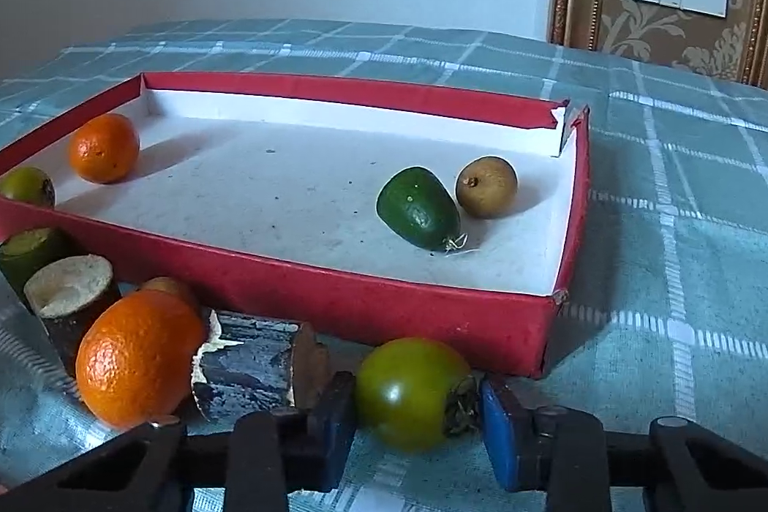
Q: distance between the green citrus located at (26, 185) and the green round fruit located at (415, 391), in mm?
228 mm
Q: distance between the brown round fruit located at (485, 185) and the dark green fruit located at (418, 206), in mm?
39 mm
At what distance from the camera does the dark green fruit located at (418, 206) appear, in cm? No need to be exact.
23 cm
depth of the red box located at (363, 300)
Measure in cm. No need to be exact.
17 cm
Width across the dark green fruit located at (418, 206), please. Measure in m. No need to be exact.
0.03 m
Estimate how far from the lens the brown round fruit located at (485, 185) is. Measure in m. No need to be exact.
0.25 m
